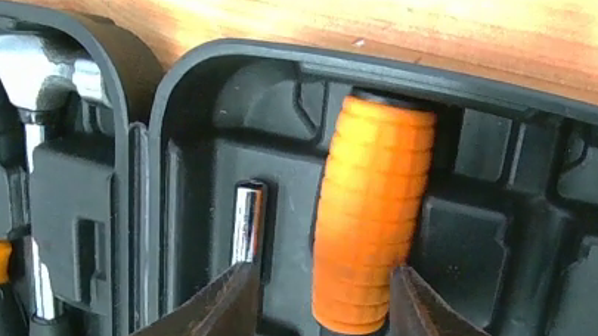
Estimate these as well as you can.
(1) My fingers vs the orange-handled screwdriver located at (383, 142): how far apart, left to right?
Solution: right 1.5 centimetres
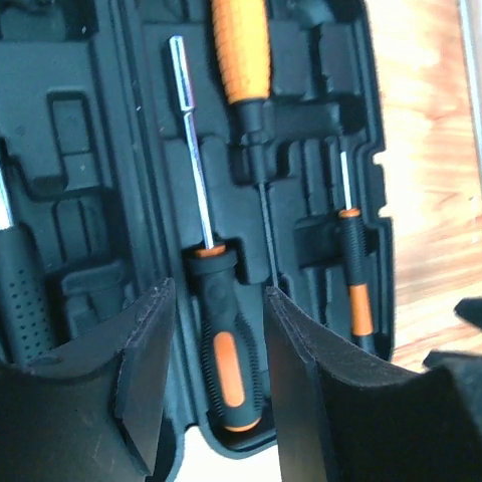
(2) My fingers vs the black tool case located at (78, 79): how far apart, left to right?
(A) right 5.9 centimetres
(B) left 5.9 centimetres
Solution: (B)
